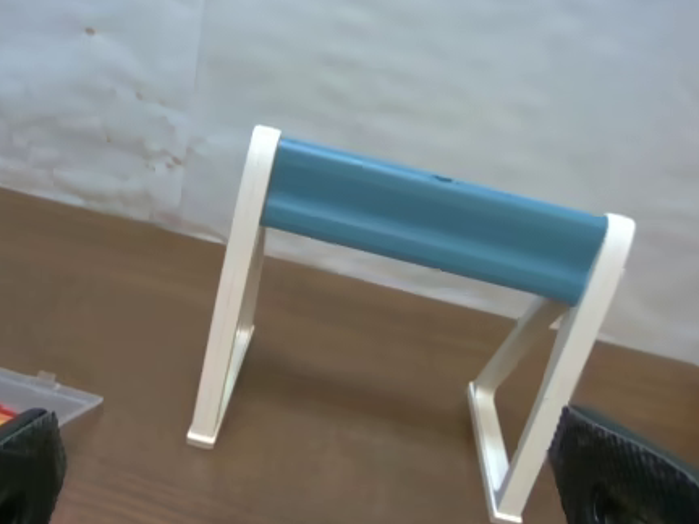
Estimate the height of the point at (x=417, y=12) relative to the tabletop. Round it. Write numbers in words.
thirty-six centimetres
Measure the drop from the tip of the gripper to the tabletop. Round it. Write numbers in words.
thirty-five centimetres
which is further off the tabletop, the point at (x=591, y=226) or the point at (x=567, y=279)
the point at (x=591, y=226)
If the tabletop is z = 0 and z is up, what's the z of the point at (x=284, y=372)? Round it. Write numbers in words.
zero centimetres
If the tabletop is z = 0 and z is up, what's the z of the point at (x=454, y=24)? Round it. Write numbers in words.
thirty-five centimetres
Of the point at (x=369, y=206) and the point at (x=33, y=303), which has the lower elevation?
the point at (x=33, y=303)
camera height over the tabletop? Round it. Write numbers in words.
forty-two centimetres
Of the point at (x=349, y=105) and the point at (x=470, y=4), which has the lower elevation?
the point at (x=349, y=105)
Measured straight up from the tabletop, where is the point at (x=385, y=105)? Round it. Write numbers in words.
twenty-four centimetres
